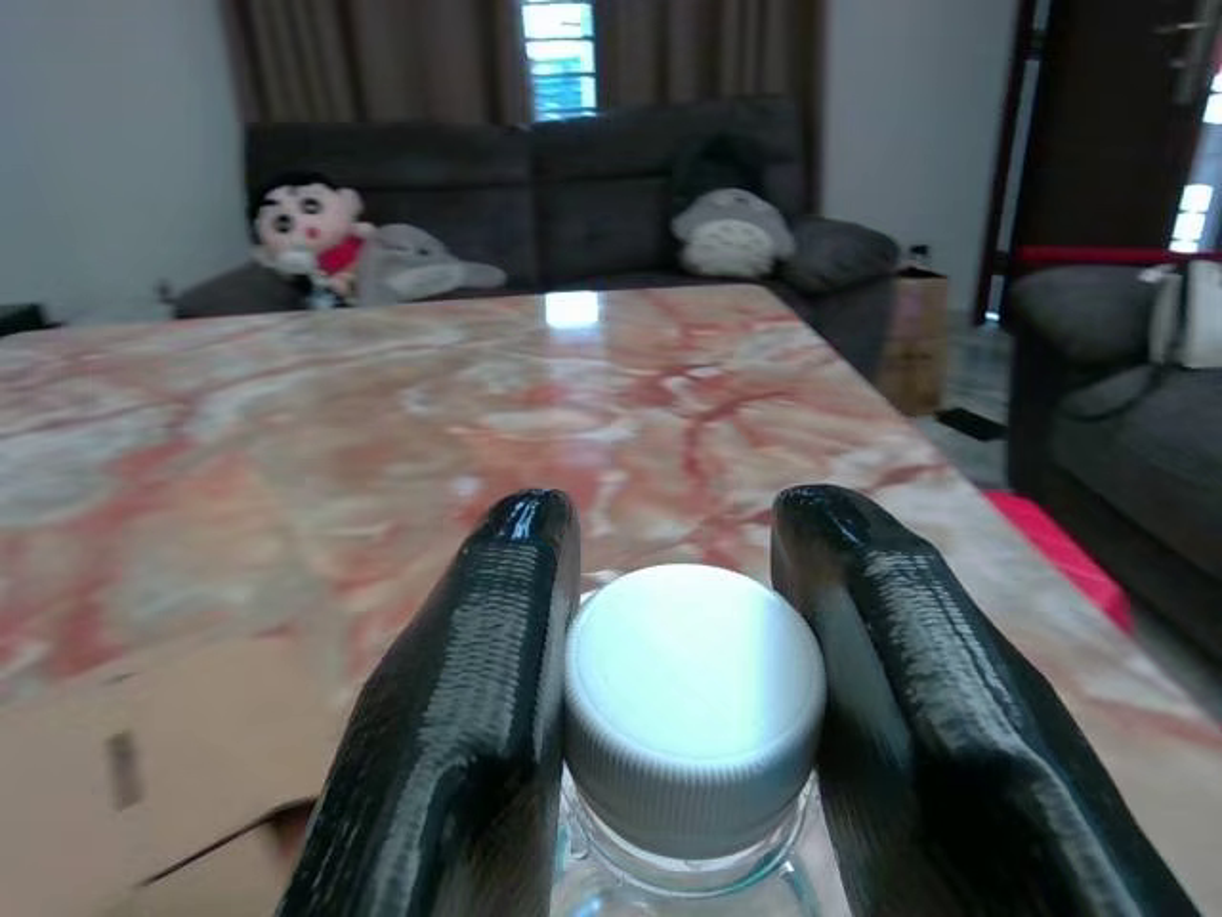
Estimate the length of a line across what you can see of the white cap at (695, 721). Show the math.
Actual size ≈ 3.0 cm
Opposite edges: (695, 566), (695, 856)
Size in pixels = 856 - 566 = 290 px
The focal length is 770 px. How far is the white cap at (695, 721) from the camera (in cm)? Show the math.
Depth = focal length · actual size / size in pixels = 770 · 3.0 / 290 = 8.0 cm
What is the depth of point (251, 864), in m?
0.212
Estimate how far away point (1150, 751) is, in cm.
25.2
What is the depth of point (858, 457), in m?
0.454
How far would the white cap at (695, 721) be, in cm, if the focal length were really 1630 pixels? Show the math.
Depth = focal length · actual size / size in pixels = 1630 · 3.0 / 290 = 16.9 cm
